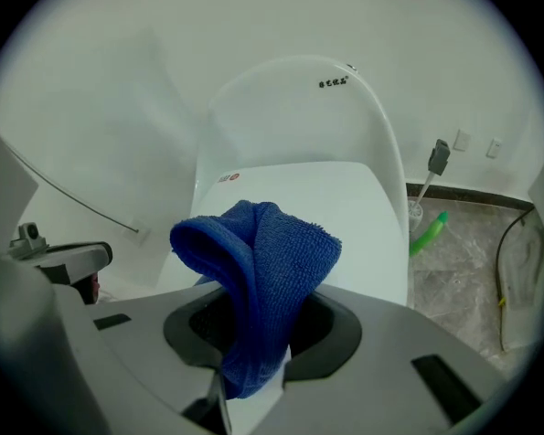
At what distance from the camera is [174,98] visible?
0.450 meters

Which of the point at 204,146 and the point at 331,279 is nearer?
the point at 331,279

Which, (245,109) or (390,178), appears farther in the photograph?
(245,109)

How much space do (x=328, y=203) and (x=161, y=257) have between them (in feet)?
2.341

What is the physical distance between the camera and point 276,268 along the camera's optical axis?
6.8 cm

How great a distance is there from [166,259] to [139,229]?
1.283ft

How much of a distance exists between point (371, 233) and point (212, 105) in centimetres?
36.3

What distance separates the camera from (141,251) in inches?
17.24

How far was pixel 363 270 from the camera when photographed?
0.129 m

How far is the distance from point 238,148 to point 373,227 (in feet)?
0.942

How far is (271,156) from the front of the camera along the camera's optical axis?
27.4 cm

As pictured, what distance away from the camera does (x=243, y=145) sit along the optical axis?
27.3cm

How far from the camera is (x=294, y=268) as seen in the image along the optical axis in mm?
69

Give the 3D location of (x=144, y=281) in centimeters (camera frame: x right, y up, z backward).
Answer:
(-55.9, -28.8, -44.0)

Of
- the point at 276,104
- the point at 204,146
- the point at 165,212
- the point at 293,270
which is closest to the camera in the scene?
the point at 293,270

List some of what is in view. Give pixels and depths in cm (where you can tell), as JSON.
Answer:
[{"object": "cloth", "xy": [265, 256]}, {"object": "lid", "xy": [338, 201], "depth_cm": 17.2}]

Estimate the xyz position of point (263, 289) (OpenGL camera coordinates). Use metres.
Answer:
(-0.004, -0.036, -0.065)

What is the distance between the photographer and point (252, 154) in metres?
0.280
